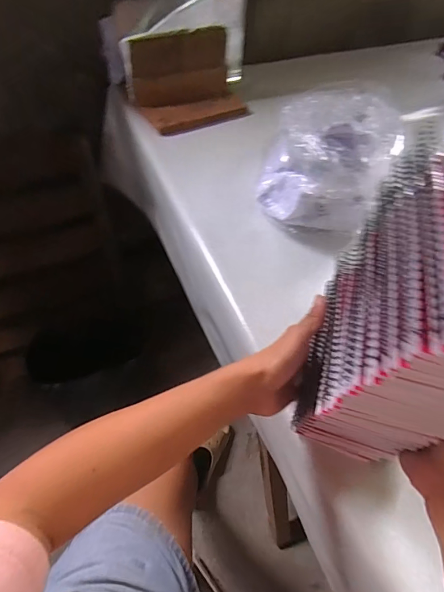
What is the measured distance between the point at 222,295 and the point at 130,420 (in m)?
0.251

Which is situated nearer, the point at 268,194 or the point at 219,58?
the point at 268,194

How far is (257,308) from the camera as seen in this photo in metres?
0.496

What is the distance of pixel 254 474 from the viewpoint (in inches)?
40.68

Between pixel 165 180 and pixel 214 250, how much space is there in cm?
18.4

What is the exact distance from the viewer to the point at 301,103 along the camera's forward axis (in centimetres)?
51.2

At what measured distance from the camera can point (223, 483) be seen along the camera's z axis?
105.1 cm

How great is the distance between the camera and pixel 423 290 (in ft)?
0.636

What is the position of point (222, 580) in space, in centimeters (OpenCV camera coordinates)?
(0.2, 70.1, 92.6)

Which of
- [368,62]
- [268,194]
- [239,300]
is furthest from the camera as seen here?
[368,62]

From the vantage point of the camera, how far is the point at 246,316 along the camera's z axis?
48.6cm

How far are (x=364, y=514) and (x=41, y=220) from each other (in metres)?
1.003

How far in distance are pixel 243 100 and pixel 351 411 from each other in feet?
2.331

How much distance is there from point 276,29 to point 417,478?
1078 millimetres

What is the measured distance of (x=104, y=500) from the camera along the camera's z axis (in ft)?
0.873

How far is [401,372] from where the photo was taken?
0.682ft

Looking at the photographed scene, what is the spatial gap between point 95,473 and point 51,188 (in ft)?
2.973

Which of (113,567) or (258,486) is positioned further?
(258,486)

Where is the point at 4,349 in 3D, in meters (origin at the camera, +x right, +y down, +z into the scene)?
(-0.648, 0.158, 1.117)

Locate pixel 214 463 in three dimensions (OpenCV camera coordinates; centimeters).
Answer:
(-2.0, 47.3, 105.7)

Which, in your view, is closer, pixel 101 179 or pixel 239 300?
pixel 239 300

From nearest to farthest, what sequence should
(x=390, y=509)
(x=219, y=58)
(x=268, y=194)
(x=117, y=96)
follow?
1. (x=390, y=509)
2. (x=268, y=194)
3. (x=219, y=58)
4. (x=117, y=96)

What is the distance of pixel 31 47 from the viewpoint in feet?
2.623
